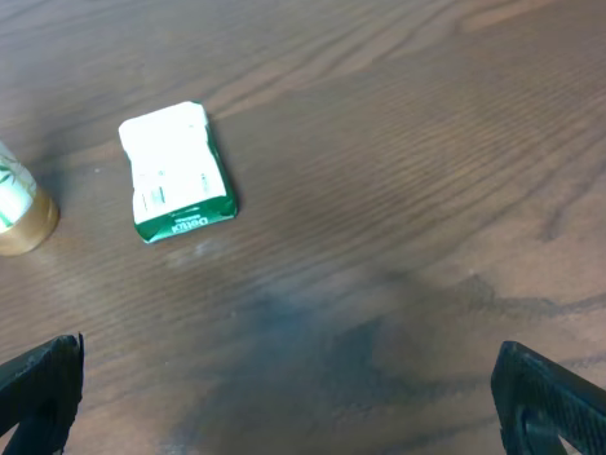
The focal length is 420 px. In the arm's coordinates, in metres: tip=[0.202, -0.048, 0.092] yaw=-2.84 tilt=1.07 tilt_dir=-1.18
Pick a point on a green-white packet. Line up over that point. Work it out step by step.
Green-white packet: pixel (184, 201)
Where the gripper would land: (321, 446)
Gap right in the picture ≈ -0.070 m
Gap up in the picture ≈ 0.118 m
Picture right, in the arm's axes = (cos(yaw), sin(yaw)) = (cos(-2.84), sin(-2.84)) = (-0.955, -0.297)
Picture up, in the arm's axes = (-sin(yaw), cos(yaw)) = (0.297, -0.955)
Move = gap right × picture right + gap up × picture up = -0.070 × (-0.955, -0.297) + 0.118 × (0.297, -0.955) = (0.102, -0.092) m
New position = tip + move = (0.202, -0.048) + (0.102, -0.092) = (0.304, -0.140) m
Length of the move = √(0.102² + (-0.092)²) = 0.137 m
Lined up before the move (within 0.02 m)? 0.137 ≥ 0.02, so no
